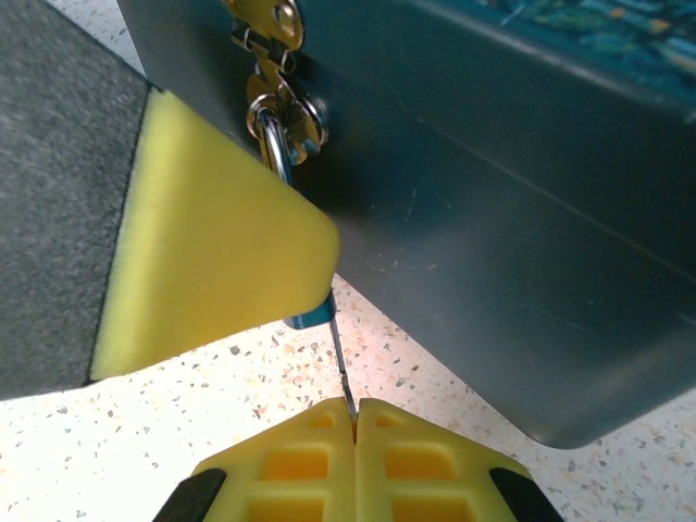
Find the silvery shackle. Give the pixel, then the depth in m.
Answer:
(278, 147), 0.081 m

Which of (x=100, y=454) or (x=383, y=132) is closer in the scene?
(x=383, y=132)

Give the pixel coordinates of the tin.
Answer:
(489, 185)

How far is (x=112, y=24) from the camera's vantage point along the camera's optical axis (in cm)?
23.8

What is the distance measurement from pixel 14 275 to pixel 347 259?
0.08 metres

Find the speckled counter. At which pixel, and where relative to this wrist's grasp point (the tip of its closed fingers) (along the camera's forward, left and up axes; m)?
(424, 381), offset (0.050, -0.024, -0.004)

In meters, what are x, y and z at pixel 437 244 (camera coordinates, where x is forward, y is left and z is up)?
(0.080, -0.017, 0.004)

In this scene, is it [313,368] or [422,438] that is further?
[313,368]

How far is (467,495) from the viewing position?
5.8 cm

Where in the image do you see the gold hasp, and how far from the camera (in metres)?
(266, 27), 0.069 metres

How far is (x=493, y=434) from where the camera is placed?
134 mm

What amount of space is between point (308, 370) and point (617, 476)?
10.1 centimetres

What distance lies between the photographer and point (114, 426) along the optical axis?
6.08 inches

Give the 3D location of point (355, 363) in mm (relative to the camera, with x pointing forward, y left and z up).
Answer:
(149, -2, -34)

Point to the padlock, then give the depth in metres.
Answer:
[310,319], 0.080 metres

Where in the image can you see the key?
(340, 368)

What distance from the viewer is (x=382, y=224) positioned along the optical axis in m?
0.09

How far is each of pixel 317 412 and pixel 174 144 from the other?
5.8cm

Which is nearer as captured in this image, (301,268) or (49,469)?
(301,268)

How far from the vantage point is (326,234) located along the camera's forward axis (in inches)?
2.86

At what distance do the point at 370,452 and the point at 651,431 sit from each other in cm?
10.8

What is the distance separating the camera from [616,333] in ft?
0.21

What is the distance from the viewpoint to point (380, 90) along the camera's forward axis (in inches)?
2.44
